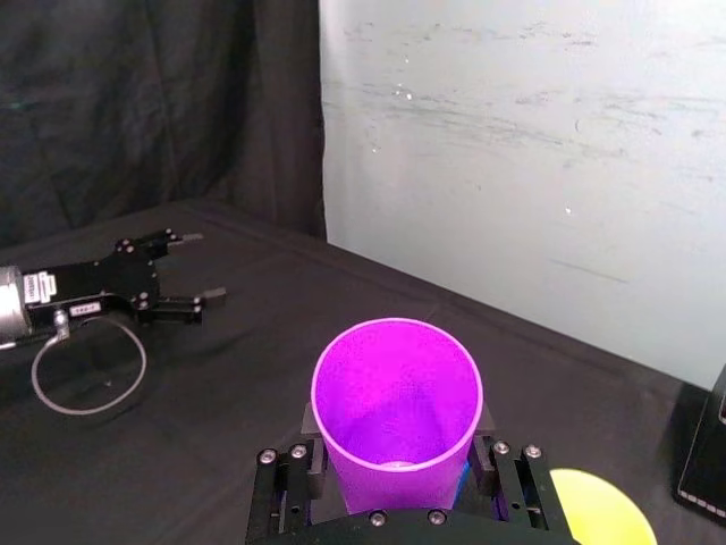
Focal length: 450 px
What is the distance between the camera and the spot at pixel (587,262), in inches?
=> approx. 27.7 in
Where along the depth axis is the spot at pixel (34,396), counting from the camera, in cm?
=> approx. 41.0 cm
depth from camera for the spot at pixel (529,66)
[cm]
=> approx. 65.2 cm
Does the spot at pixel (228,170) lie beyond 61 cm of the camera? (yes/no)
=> yes
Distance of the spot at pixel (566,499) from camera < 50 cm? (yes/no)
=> yes
